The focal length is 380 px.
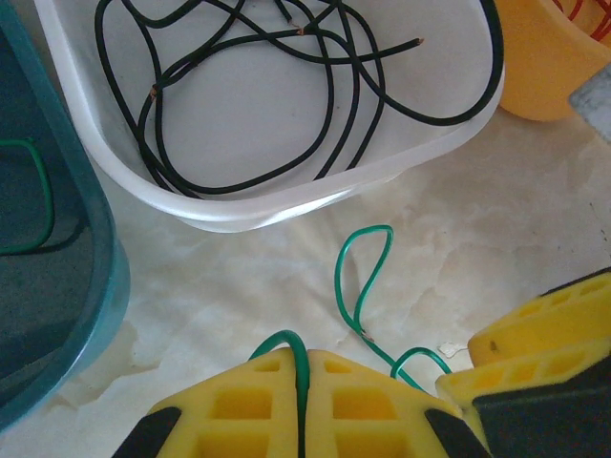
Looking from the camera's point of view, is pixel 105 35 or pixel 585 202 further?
pixel 585 202

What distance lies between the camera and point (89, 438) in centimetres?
15.0

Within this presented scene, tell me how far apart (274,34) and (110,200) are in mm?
123

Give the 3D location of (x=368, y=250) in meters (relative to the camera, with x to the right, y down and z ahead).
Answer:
(0.035, 0.009, 0.188)

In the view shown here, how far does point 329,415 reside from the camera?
6.3 cm

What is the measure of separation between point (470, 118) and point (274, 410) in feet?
0.41

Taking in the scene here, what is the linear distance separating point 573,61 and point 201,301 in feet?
0.66

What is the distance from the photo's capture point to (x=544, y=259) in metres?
0.20

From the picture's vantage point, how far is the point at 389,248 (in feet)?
0.62

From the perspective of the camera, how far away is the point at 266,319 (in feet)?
0.56

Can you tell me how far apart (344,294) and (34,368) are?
134 mm

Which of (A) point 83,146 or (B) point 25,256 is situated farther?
(B) point 25,256

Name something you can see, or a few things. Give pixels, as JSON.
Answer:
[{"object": "green cable", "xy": [368, 229]}]

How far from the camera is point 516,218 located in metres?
0.21

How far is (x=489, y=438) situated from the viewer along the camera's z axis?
3.88 inches

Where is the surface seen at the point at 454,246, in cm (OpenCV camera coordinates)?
(8.2, 0.8, 19.6)

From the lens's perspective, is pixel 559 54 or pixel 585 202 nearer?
pixel 559 54

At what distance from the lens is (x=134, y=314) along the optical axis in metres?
0.16
